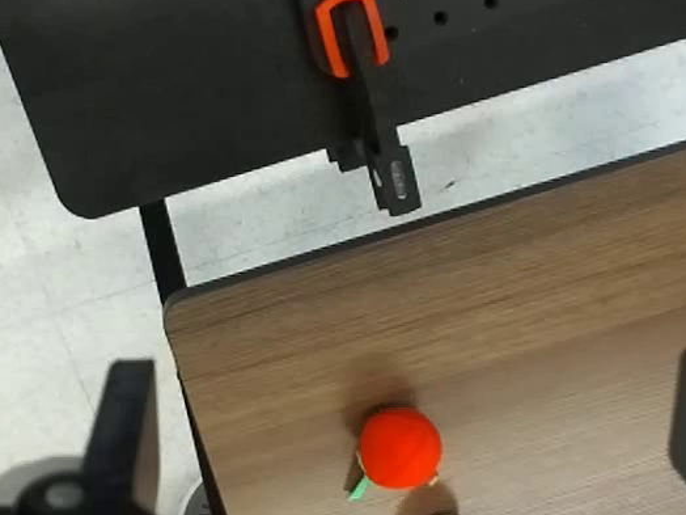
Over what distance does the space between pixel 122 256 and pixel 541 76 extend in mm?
918

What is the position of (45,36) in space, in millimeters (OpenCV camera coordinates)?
(-142, -105, 451)

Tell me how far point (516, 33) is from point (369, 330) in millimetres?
214

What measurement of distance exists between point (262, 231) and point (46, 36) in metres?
1.000

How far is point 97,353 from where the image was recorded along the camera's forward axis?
1391mm

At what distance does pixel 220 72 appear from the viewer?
1.568 feet

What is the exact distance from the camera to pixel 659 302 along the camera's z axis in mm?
669

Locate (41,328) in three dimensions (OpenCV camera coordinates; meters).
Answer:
(-0.434, 0.101, 1.351)

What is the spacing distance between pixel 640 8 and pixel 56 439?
1.159m

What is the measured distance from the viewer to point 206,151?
1.611ft

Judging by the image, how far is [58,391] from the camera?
1.397 meters

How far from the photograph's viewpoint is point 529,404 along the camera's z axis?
2.230 feet

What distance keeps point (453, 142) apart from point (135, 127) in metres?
1.001

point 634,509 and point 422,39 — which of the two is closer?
point 422,39

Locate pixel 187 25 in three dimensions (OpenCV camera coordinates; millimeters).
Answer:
(-76, -113, 466)

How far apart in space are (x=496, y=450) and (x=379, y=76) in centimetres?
31.2

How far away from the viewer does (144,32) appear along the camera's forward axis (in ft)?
1.516

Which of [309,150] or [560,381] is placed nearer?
[309,150]

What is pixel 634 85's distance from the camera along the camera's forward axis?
1460mm

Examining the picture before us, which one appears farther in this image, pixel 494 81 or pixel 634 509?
pixel 634 509

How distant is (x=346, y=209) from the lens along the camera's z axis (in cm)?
146.3
